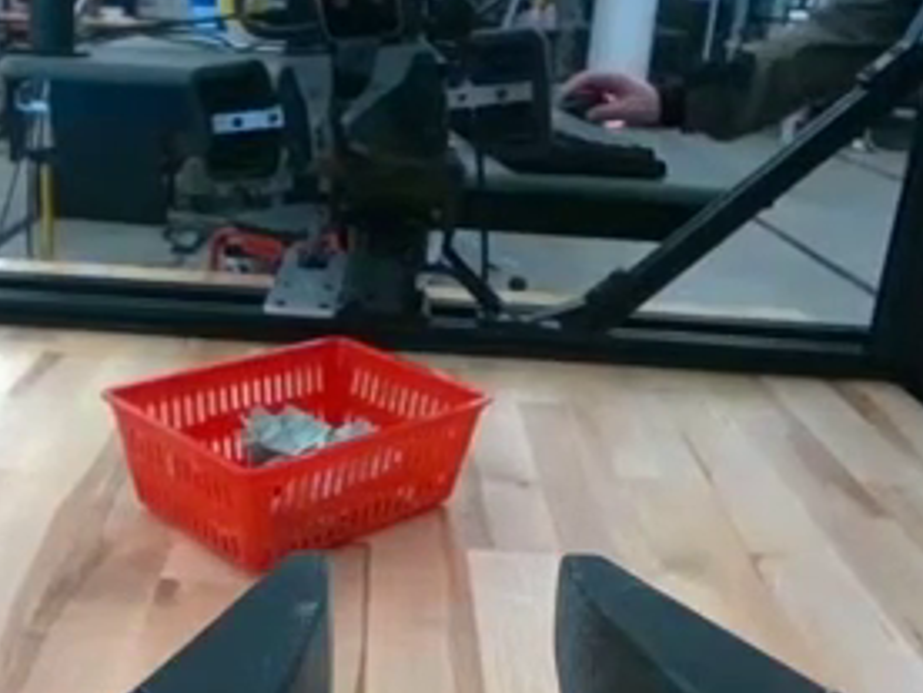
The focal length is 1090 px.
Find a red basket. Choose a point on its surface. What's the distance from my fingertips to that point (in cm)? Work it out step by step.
Where the fingertips would meet: pixel (450, 601), depth ≈ 11.0 cm
Red basket: pixel (262, 513), depth ≈ 42.5 cm
Forward = object depth - fingertip depth = 42.5 - 11.0 = 31.5 cm
Right of the fingertips ≈ -4.4 cm
Down from the fingertips ≈ 2.1 cm
Distance = √(forward² + right² + down²) = √(31.5² + (-4.4)² + 2.1²) = 31.9 cm
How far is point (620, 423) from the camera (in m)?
0.589
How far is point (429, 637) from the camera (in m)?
0.408
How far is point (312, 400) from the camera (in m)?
0.555
